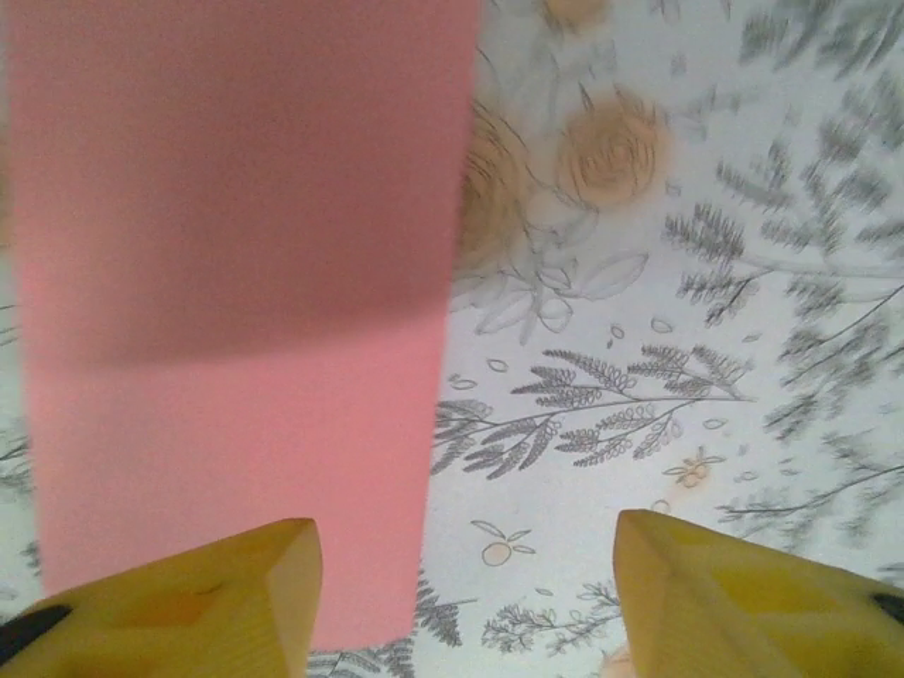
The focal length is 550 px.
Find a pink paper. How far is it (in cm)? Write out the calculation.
Location: (236, 165)
Opposite edges: (23, 324), (442, 324)
Size in pixels = 442 - 23 = 419 px
Physical size ≈ 9.9 cm
Distance from the camera = focal length * physical size / size in pixels = 550 * 9.9 / 419 = 13.0 cm
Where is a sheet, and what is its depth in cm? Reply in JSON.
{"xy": [675, 328], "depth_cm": 15.5}
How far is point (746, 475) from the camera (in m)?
0.171
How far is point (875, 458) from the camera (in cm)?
17.8
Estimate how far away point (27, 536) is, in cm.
13.8
